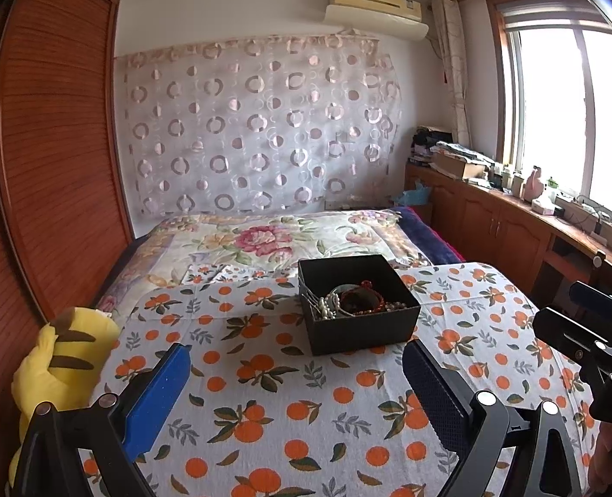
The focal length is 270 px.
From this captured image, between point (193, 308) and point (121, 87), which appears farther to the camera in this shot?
point (121, 87)

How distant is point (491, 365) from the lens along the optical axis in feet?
0.812

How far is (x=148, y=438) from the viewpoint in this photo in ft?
0.192

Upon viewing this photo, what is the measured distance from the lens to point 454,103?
1.707 metres

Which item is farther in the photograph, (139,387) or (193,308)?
(193,308)

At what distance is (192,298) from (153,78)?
2101mm

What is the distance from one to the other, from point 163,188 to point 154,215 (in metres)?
0.258

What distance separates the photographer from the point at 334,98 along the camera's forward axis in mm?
1867

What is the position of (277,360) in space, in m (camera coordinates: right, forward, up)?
(-0.032, 0.280, -0.126)

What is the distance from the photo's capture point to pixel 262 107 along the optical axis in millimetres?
1824

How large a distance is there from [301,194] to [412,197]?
2.949ft

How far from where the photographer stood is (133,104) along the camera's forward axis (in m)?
1.568

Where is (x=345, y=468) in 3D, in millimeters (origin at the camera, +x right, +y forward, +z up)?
(35, 164, -184)

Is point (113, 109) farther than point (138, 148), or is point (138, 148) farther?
point (138, 148)

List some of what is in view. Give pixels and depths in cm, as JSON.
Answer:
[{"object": "jewelry box", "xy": [358, 305], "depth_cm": 34.3}]

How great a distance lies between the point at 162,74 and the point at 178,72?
0.132 m

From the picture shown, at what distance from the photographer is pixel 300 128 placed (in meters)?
1.948

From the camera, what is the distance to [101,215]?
2.903ft
